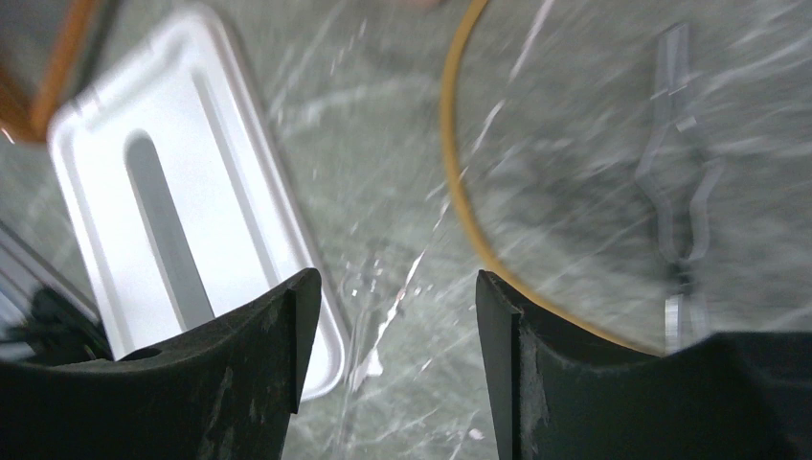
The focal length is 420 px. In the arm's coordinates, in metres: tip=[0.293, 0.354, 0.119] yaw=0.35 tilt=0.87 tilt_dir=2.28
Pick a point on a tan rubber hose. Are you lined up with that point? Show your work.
Tan rubber hose: pixel (463, 210)
Going straight down, the gripper lands at: (471, 248)
Error right in the image ≈ -0.005 m
Error up in the image ≈ 0.022 m
Image right, in the arm's axes = (cos(yaw), sin(yaw)) = (cos(0.35), sin(0.35)) = (0.939, 0.343)
Image up, in the arm's axes = (-sin(yaw), cos(yaw)) = (-0.343, 0.939)
Move = error right × image right + error up × image up = -0.005 × (0.939, 0.343) + 0.022 × (-0.343, 0.939) = (-0.012, 0.019) m
New position = tip + move = (0.293, 0.354) + (-0.012, 0.019) = (0.281, 0.373) m
Length of the move = √((-0.012)² + 0.019²) = 0.022 m
Lined up (within 0.02 m)? 0.022 ≥ 0.02, so no
